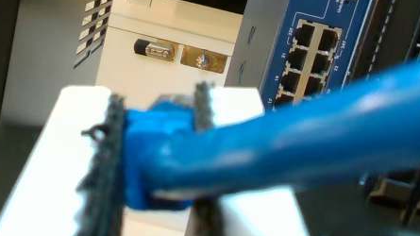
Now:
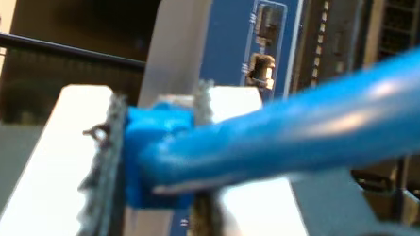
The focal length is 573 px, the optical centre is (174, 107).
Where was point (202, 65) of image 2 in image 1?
out of view
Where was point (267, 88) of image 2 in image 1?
out of view
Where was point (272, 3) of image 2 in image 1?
out of view
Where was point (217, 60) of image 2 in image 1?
out of view
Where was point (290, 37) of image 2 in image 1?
out of view
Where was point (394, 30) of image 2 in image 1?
out of view
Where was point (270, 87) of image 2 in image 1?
out of view
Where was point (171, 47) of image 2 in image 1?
out of view
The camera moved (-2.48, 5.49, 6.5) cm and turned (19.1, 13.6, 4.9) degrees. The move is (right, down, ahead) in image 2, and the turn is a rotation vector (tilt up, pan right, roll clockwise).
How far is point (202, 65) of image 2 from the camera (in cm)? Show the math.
In image 1: out of view, so can't triangulate
Depth by eye ≈ 26.9 cm
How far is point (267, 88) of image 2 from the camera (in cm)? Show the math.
In image 1: out of view, so can't triangulate
Depth by eye ≈ 27.4 cm
